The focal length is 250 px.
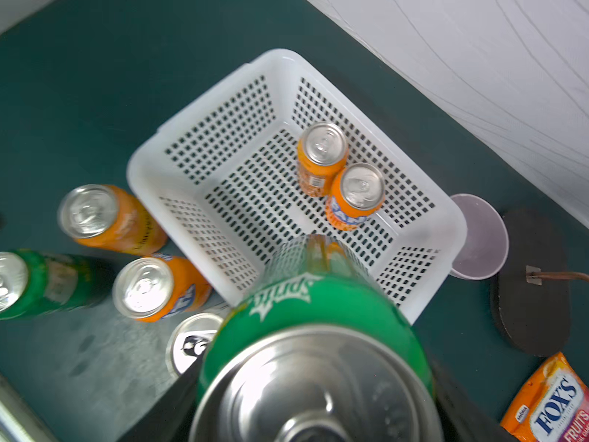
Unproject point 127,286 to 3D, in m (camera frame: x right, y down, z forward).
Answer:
(-0.164, 0.060, 0.256)

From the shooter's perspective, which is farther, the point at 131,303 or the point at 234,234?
the point at 234,234

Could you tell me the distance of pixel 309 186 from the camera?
34.7 cm

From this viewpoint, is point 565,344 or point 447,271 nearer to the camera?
point 447,271

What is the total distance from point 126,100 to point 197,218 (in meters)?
0.264

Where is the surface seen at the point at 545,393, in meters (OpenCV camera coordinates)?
(0.358, 0.230, 0.336)

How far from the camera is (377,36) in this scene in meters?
0.461

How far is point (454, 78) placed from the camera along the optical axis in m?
0.415

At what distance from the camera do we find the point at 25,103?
42.7 cm

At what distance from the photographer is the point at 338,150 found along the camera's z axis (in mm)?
298

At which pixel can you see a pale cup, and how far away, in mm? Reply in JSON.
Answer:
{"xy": [479, 236], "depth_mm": 371}

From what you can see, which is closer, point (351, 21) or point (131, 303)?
point (131, 303)

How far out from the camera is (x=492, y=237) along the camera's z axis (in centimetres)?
35.4

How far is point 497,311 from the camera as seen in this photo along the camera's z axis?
365mm

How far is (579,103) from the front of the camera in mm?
325

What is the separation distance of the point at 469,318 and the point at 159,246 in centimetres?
48.1

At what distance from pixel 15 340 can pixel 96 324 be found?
0.095 metres

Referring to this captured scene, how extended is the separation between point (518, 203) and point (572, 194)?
84 mm

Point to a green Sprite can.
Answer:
[312, 305]
